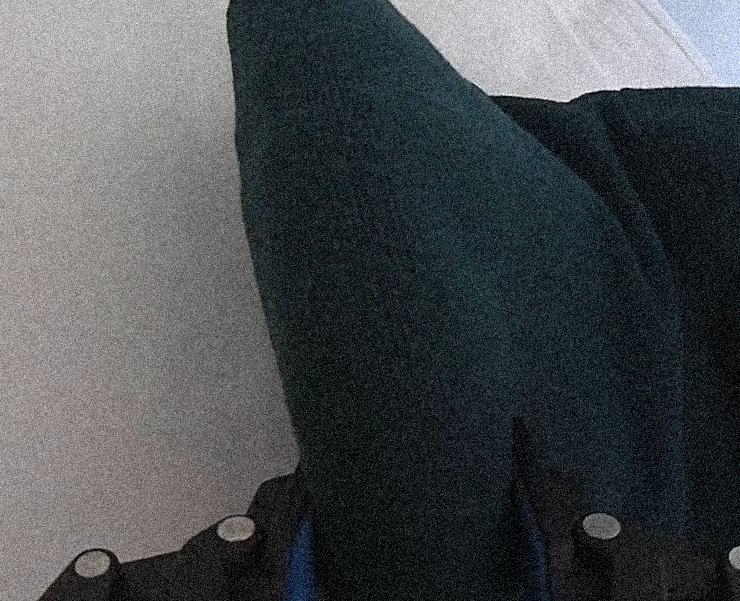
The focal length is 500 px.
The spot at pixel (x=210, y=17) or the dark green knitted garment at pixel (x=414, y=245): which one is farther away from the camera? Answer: The spot at pixel (x=210, y=17).
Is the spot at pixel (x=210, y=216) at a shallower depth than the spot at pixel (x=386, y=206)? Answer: No.
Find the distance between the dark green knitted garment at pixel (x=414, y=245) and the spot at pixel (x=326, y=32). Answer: 56 mm.
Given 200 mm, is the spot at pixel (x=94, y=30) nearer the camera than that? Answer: No.
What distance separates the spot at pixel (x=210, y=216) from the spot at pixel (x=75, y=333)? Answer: 80 mm.
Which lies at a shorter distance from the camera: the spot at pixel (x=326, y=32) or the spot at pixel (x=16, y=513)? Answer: The spot at pixel (x=326, y=32).
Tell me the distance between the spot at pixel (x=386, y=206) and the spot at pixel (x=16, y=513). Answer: 171 mm.
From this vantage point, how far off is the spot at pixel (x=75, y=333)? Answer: 177 mm.
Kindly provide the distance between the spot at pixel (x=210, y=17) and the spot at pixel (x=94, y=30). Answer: 78 mm.
